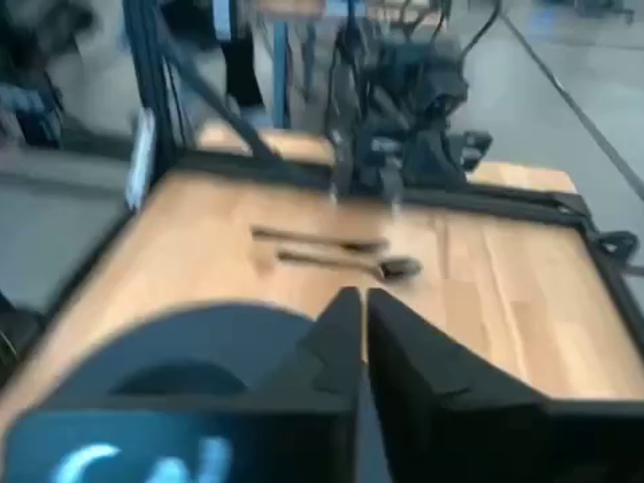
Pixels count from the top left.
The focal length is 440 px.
Looking through the camera, the fork near (317, 240) is about 0.703m away.
Ranking point (167, 374) and point (525, 118) by depth, the farther comes out as point (525, 118).
The vector from the fork near (317, 240) to the spoon near (349, 263) has a length of 0.069m.
As for the spoon near (349, 263) and point (3, 318), the farther away is the spoon near (349, 263).
The depth gap between point (387, 101) and the farther point (521, 211) is 0.221m.
